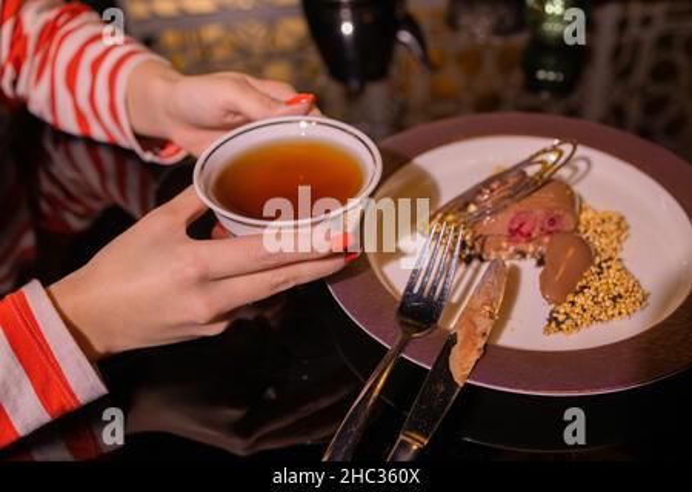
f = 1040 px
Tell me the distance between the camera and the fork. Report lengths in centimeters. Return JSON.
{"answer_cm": 52.0}
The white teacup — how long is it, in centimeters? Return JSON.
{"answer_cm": 9.5}
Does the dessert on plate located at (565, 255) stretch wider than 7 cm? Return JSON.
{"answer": true}
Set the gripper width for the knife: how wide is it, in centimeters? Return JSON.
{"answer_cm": 1.7}
